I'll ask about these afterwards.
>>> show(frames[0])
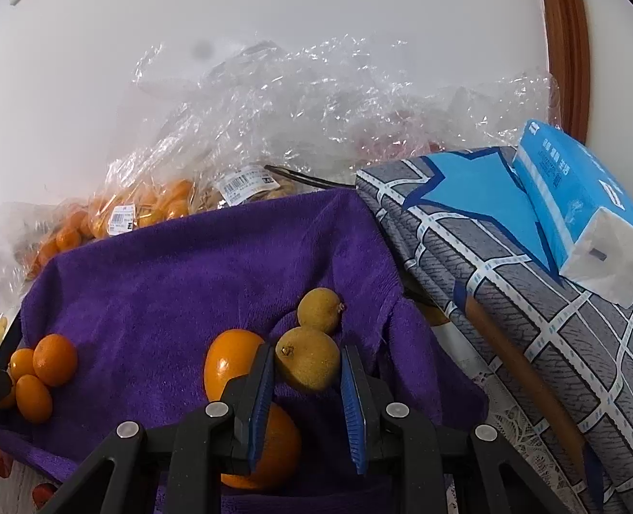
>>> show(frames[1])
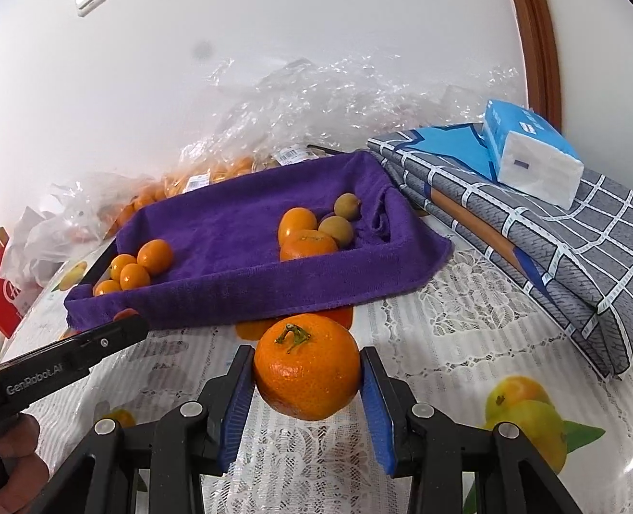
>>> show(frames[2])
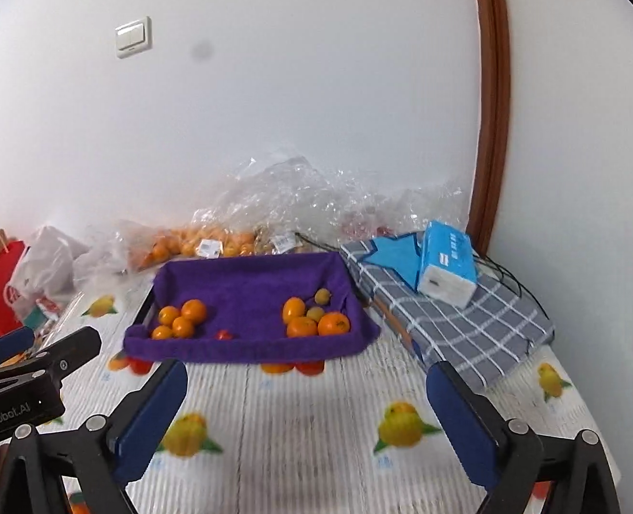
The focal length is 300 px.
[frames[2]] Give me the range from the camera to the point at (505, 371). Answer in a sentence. It's 308 millimeters away.
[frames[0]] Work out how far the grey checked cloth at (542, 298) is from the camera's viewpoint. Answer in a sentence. The camera is 106 millimeters from the grey checked cloth at (542, 298).
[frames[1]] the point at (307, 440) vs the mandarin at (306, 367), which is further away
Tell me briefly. the point at (307, 440)
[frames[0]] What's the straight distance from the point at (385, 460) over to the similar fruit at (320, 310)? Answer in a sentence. My estimate is 98 millimeters.
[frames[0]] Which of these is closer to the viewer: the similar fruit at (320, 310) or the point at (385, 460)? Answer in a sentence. The point at (385, 460) is the nearer one.
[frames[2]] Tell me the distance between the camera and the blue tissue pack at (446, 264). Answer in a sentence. That's 418 millimeters.
